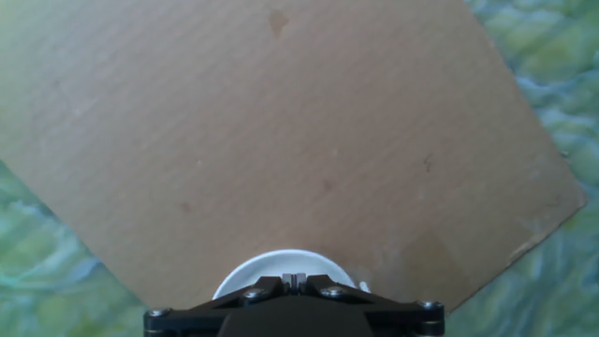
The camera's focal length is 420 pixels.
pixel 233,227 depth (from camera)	281 millimeters.
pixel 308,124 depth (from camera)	274 millimeters.
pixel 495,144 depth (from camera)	293 millimeters.
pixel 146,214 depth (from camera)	274 millimeters.
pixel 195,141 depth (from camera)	268 millimeters.
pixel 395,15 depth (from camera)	269 millimeters.
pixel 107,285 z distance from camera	282 millimeters.
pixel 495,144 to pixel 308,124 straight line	132 millimeters.
